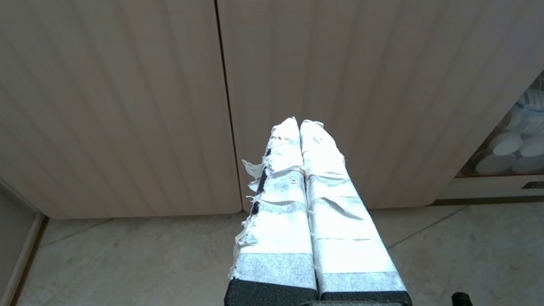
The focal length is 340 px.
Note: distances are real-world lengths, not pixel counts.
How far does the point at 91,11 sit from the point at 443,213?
0.821 meters

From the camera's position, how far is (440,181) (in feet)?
2.258

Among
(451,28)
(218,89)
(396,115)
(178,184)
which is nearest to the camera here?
(451,28)

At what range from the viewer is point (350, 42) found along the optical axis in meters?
0.402

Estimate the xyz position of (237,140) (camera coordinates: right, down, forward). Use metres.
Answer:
(-0.055, -0.020, 0.546)

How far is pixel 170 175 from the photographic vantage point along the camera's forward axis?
2.049 feet

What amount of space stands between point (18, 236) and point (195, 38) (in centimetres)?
65.1

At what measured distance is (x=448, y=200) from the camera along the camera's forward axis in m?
0.849

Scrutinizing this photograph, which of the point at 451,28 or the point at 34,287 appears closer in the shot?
the point at 451,28

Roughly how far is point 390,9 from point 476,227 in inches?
25.74

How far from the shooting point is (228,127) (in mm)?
517

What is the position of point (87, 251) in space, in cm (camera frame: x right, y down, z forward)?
(-41.7, 22.2, 76.9)

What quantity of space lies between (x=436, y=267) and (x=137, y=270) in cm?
65.4

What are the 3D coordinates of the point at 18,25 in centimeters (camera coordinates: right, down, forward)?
(-27.3, -13.7, 36.6)

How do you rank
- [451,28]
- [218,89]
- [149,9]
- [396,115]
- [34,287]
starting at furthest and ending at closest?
[34,287] → [396,115] → [218,89] → [451,28] → [149,9]

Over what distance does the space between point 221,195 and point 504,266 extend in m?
0.638

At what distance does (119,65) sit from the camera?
0.412m

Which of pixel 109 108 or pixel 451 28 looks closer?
pixel 451 28

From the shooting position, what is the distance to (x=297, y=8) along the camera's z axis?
36.2cm

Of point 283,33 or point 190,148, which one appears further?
point 190,148

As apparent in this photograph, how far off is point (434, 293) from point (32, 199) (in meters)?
0.847

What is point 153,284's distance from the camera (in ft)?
2.385

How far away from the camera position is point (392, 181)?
2.232 ft
